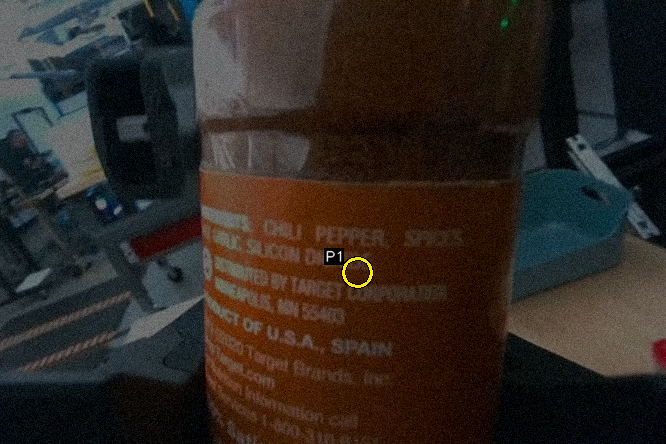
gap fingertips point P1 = 7.0cm
